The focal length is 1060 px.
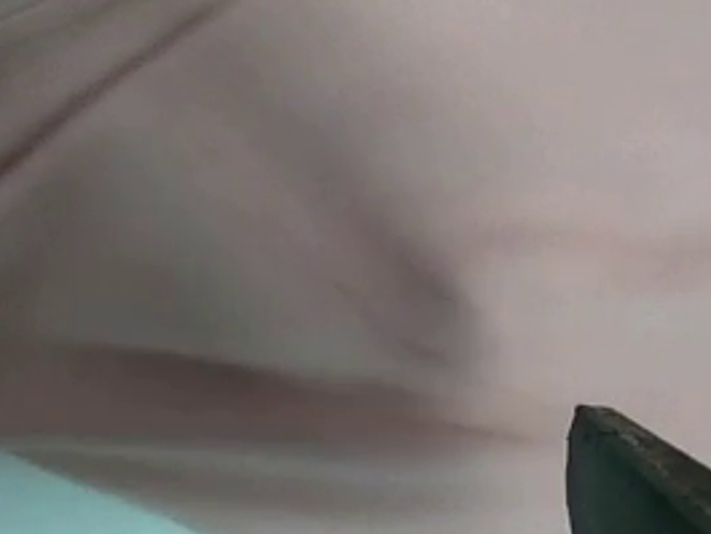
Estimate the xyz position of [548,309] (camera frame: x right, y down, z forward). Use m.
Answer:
(0.034, 0.008, 0.191)

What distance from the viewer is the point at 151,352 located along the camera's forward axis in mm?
184

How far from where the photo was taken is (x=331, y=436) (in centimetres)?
19.8

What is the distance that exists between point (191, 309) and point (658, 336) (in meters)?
0.086

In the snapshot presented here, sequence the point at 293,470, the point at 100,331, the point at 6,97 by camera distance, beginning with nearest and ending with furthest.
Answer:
the point at 6,97 < the point at 100,331 < the point at 293,470

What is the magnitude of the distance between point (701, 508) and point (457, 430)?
0.100 metres

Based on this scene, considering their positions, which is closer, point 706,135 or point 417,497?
point 706,135

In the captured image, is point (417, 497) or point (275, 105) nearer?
point (275, 105)

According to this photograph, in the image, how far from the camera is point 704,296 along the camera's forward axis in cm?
19.4

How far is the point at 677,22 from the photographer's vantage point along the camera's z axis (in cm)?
16.9

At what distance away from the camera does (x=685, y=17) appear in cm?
16.9

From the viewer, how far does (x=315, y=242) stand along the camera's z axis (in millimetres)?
178

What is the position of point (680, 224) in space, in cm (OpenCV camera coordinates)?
(5.6, -0.7, 18.7)

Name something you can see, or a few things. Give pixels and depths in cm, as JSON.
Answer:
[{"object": "folded pink hem", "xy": [352, 170], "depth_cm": 17.3}]

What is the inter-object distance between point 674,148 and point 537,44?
0.031 meters

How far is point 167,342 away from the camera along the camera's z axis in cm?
18.4

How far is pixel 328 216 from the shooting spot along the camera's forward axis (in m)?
0.176

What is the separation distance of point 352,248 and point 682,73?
0.198 ft
